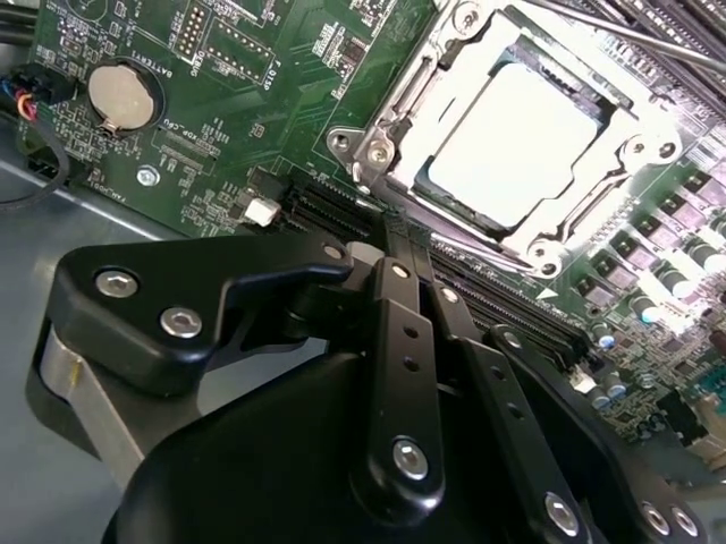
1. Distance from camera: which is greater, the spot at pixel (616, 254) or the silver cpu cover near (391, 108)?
the spot at pixel (616, 254)
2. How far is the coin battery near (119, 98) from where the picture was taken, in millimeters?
139 millimeters
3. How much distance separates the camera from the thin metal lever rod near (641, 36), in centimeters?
12.9 centimeters
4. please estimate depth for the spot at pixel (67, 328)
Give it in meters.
0.069 meters
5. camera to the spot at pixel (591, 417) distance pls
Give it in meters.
0.098 meters
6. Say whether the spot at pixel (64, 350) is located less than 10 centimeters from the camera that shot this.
yes
